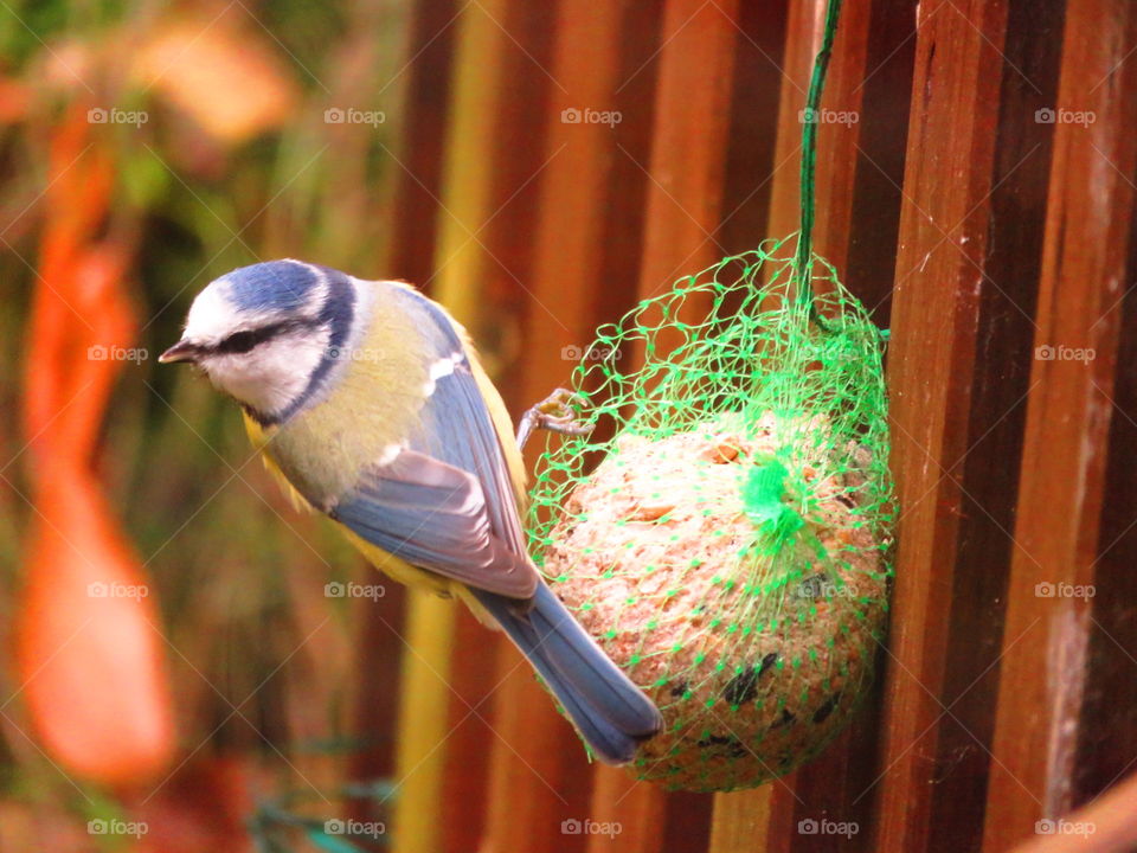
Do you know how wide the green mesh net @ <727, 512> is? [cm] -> 6.4 centimeters
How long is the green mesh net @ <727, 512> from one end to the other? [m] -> 0.096 meters
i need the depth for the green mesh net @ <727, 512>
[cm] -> 32.2 centimeters
